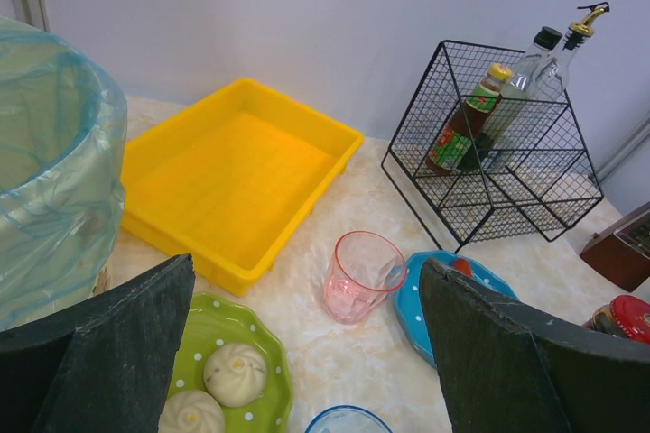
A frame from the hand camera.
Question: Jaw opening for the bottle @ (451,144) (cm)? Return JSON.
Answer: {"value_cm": 4.8}

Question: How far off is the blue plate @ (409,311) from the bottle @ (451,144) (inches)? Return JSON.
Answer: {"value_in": 12.0}

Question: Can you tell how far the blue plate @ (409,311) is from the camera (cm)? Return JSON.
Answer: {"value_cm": 49.2}

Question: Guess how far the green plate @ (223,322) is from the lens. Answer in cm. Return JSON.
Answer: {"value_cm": 41.8}

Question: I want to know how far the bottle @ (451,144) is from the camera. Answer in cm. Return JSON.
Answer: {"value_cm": 64.3}

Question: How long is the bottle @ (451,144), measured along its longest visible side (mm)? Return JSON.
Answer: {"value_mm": 193}

